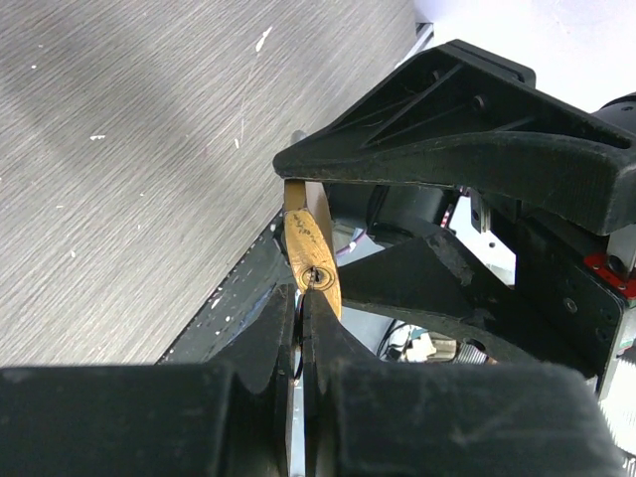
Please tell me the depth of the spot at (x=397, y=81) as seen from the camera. The depth is 17.1 centimeters.
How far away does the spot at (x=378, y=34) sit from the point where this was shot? 51.2 centimeters, roughly.
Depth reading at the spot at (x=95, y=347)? The camera is 30.4 centimeters from the spot at (x=95, y=347).
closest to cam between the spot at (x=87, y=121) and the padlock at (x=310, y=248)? the padlock at (x=310, y=248)
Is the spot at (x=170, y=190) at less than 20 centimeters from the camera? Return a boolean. False
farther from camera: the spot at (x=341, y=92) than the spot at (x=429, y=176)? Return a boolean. True
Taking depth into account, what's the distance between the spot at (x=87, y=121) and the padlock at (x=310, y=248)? About 18.0 centimeters apart.
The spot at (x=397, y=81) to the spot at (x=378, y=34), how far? Best guess: 38.8 centimeters.
